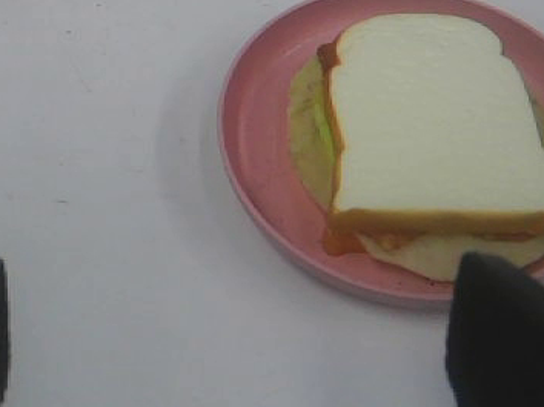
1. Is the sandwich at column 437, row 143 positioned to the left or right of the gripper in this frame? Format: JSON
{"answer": "right"}
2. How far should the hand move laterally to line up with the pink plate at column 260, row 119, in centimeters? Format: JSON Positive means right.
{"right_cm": 2.4}
